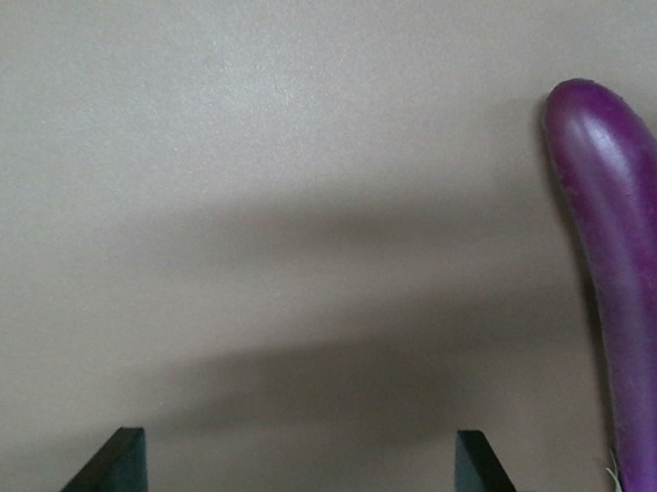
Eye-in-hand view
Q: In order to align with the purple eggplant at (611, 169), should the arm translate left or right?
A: right
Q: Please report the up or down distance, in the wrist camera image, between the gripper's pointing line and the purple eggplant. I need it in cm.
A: 8.6 up
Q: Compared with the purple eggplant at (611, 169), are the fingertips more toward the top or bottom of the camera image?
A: bottom
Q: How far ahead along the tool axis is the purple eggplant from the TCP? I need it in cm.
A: 2.5
